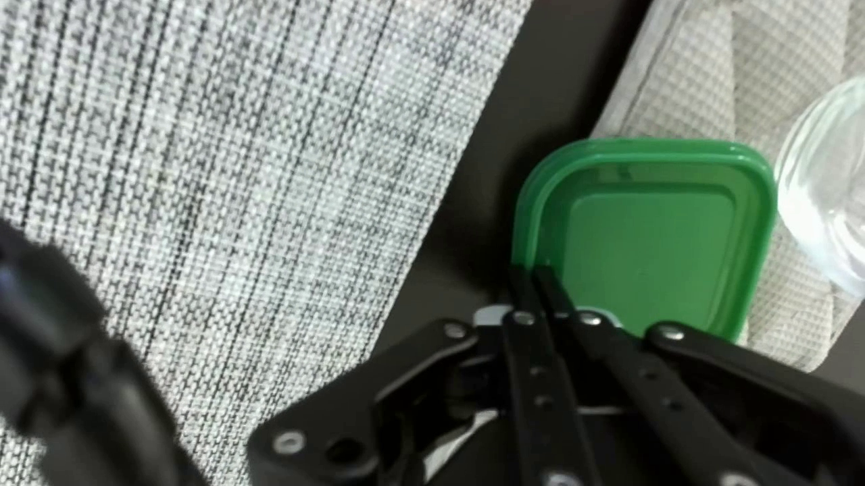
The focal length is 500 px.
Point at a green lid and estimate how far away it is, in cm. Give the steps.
Pixel: (649, 235)
Edges: (514, 225), (769, 244)
Apparent size = √((769 - 514)² + (244 - 225)²) = 256 px
Physical size ≈ 8.7 cm
Distance from the camera = focal length × physical size / apparent size = 500 × 8.7 / 256 = 17.0 cm
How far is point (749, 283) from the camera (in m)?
0.171
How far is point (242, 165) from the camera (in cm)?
12.9
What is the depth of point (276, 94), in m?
0.125
